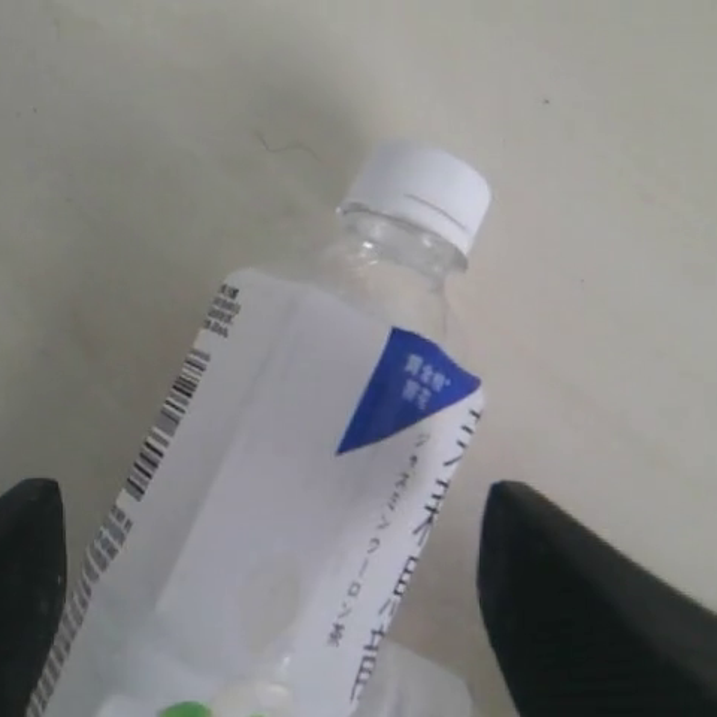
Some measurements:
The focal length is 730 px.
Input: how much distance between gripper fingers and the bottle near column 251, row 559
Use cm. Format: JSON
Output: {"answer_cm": 1.7}
